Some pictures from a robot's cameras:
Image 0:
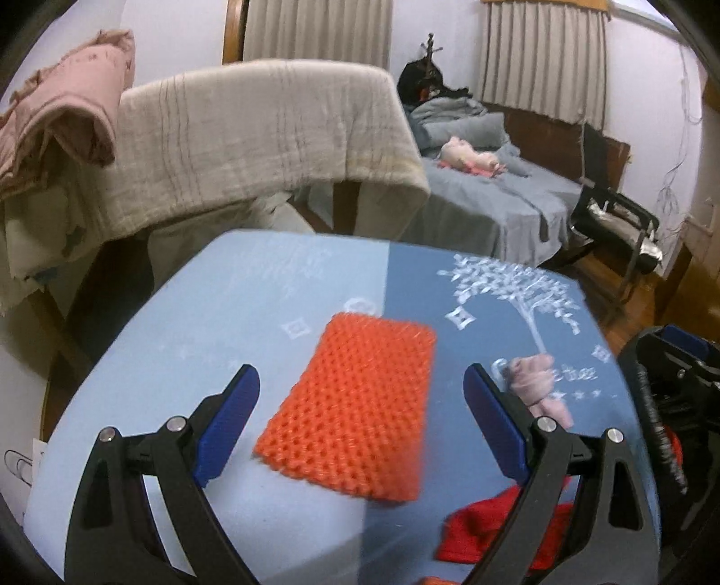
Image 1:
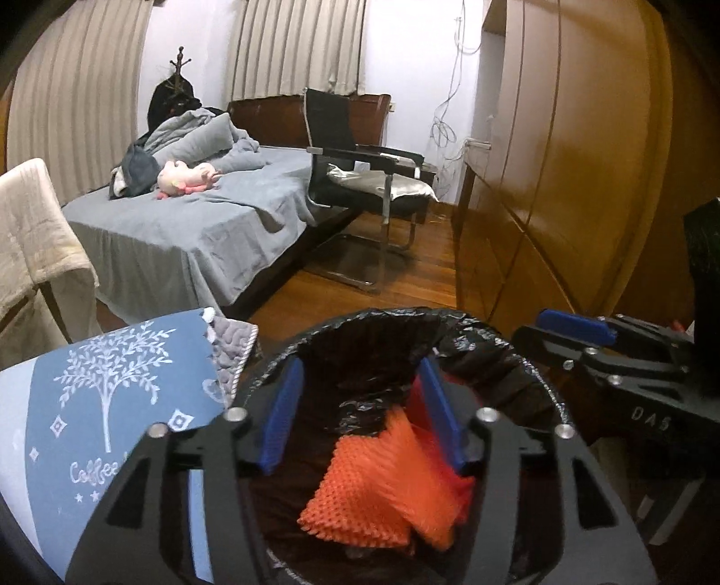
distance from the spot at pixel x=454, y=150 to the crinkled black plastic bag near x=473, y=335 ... 230.0 cm.
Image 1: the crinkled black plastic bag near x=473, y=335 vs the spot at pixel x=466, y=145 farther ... The spot at pixel x=466, y=145.
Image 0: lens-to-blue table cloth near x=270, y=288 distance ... 29.6 cm.
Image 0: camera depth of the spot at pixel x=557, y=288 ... 33.0 cm.
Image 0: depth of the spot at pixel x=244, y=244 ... 37.5 cm.
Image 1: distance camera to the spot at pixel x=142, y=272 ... 73.6 cm.
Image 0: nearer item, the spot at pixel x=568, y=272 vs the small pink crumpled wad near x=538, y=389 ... The small pink crumpled wad near x=538, y=389.
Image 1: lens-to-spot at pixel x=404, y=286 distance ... 139.0 cm.
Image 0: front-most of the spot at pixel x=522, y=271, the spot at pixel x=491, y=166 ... The spot at pixel x=522, y=271.
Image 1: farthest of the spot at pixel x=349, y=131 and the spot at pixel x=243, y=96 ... The spot at pixel x=243, y=96.
